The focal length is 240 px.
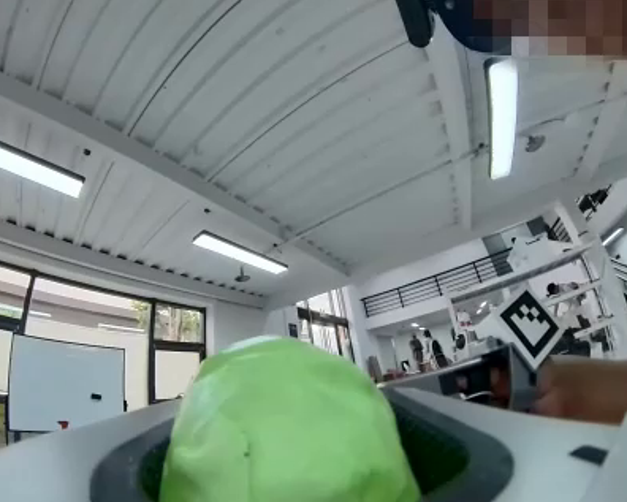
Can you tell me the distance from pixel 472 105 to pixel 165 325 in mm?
4592

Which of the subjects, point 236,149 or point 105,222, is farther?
point 105,222

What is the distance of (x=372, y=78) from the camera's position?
1.44 meters

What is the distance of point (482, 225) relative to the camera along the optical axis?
314.2cm

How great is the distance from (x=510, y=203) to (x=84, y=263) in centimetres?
574.8

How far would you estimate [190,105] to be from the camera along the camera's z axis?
136.7 centimetres

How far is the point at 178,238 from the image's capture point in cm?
260.0

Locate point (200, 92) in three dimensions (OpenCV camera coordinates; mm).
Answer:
(-704, -1037, 1314)

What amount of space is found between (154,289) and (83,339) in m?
1.23

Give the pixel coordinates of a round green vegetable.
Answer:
(287, 483)

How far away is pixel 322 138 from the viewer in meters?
1.83

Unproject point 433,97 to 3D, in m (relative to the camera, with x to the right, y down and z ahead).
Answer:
(0.904, -1.176, 1.582)

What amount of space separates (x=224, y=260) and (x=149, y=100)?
7.609 feet

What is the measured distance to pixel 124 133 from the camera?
135.2cm

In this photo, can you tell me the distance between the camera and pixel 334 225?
2959 millimetres

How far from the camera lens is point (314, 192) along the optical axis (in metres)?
2.37

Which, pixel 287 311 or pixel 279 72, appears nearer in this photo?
pixel 279 72

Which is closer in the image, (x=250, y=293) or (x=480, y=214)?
(x=480, y=214)
